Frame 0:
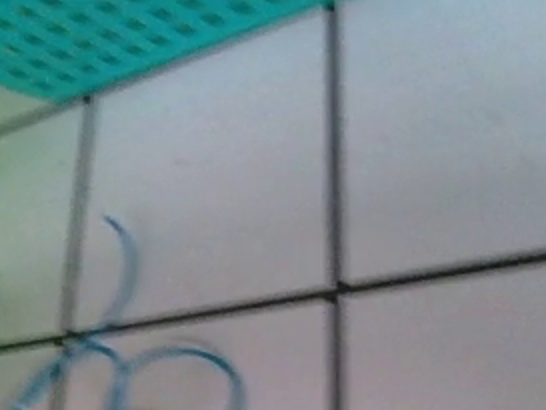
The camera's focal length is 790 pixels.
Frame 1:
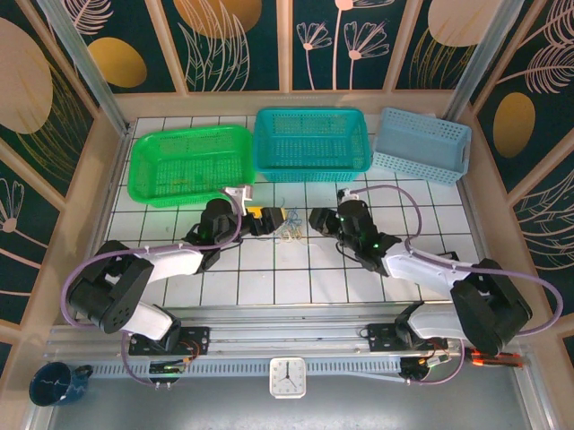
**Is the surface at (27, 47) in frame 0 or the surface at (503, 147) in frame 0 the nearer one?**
surface at (503, 147) in frame 0

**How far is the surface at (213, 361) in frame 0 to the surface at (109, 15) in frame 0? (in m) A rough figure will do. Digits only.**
0.11

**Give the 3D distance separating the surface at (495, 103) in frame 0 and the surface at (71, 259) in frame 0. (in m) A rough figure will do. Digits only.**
0.15

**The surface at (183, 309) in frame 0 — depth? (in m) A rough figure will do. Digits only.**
0.24

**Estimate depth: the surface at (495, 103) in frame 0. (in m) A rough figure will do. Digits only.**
0.22

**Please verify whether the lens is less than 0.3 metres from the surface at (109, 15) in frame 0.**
Yes.

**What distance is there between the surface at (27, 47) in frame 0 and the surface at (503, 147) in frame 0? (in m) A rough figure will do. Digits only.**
0.15

